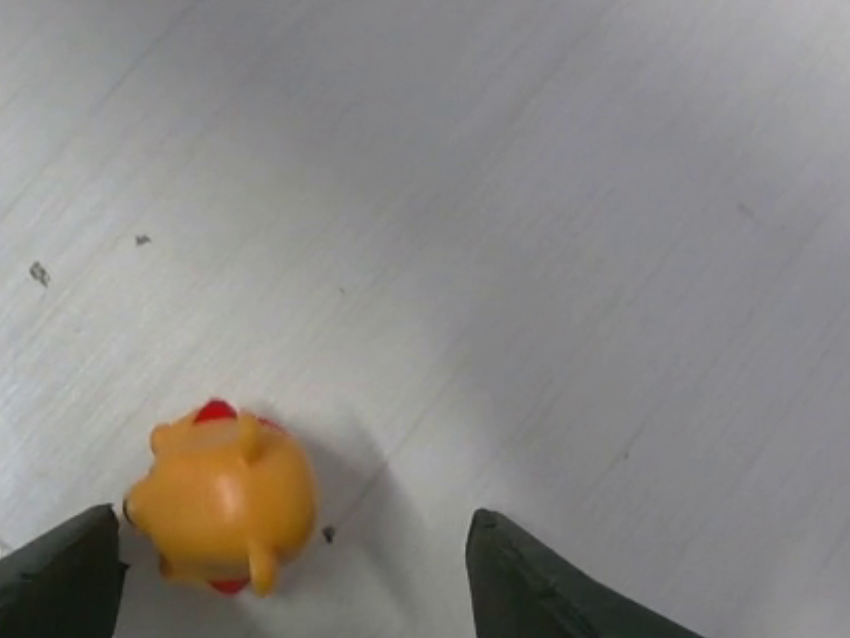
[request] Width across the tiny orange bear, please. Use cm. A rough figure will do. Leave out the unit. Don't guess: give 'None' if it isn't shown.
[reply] 3
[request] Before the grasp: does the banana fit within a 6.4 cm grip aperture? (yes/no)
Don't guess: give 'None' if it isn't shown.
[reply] None
